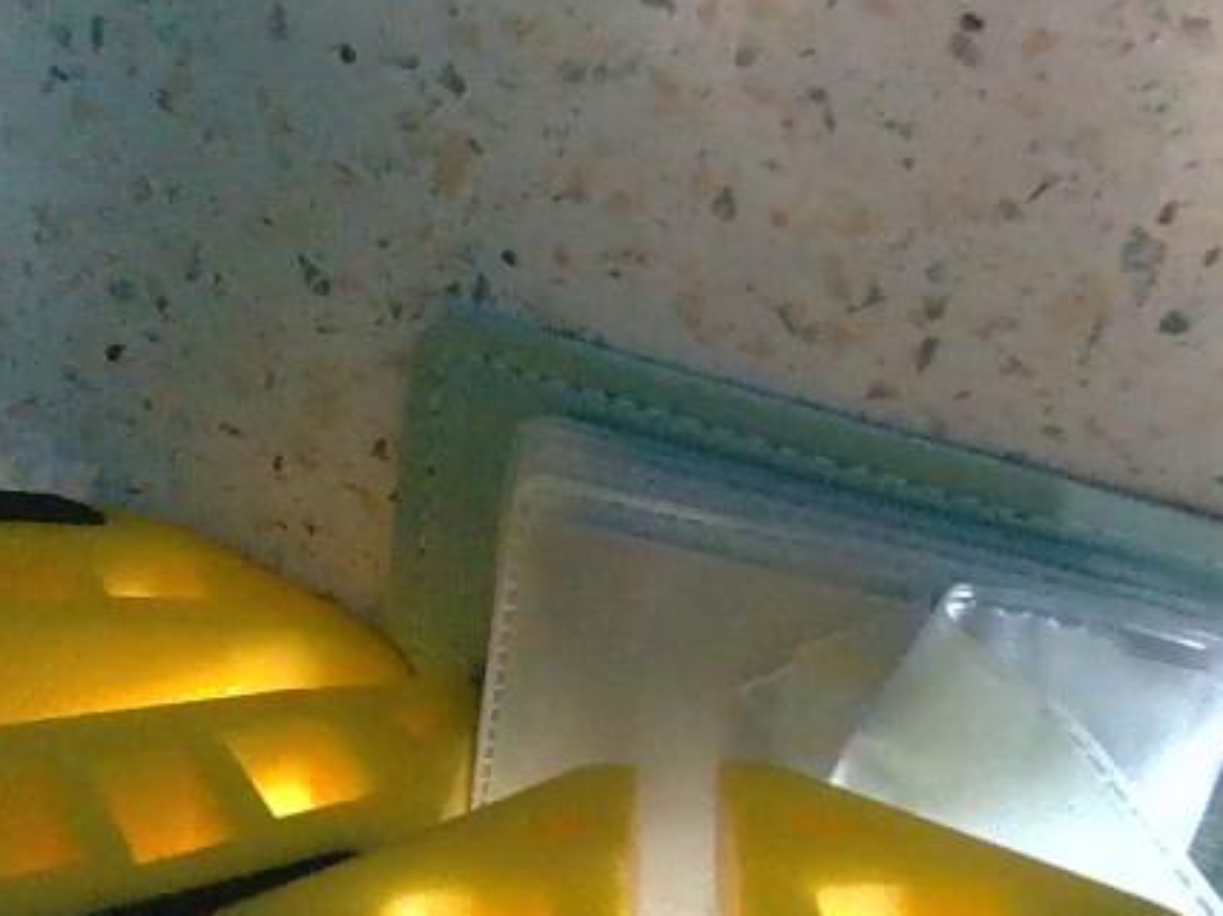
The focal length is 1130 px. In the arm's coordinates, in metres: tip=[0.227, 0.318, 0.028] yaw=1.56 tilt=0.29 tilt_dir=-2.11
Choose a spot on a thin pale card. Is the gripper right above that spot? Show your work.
Thin pale card: pixel (676, 848)
Going straight down, the gripper lands at: (691, 774)
Error right in the image ≈ -0.002 m
Error up in the image ≈ -0.009 m
Image right, in the arm's axes = (cos(yaw), sin(yaw)) = (cos(1.56), sin(1.56)) = (0.011, 1.000)
Image up, in the arm's axes = (-sin(yaw), cos(yaw)) = (-1.000, 0.011)
Move = error right * image right + error up * image up = -0.002 * (0.011, 1.000) + (-0.009) * (-1.000, 0.011) = (0.009, -0.002) m
New position = tip + move = (0.227, 0.318) + (0.009, -0.002) = (0.236, 0.316) m
Length of the move = sqrt(0.009^2 + (-0.002)^2) = 0.009 m
Lined up (within 0.02 m)? 0.009 < 0.02, so yes
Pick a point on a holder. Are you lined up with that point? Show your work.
Holder: pixel (455, 460)
Going straight down, the gripper lands at: (691, 774)
Error right in the image ≈ -0.026 m
Error up in the image ≈ 0.022 m
Image right, in the arm's axes = (cos(yaw), sin(yaw)) = (cos(1.56), sin(1.56)) = (0.011, 1.000)
Image up, in the arm's axes = (-sin(yaw), cos(yaw)) = (-1.000, 0.011)
Move = error right * image right + error up * image up = -0.026 * (0.011, 1.000) + 0.022 * (-1.000, 0.011) = (-0.022, -0.026) m
New position = tip + move = (0.227, 0.318) + (-0.022, -0.026) = (0.205, 0.292) m
Length of the move = sqrt((-0.022)^2 + (-0.026)^2) = 0.034 m
Lined up (within 0.02 m)? 0.034 >= 0.02, so no
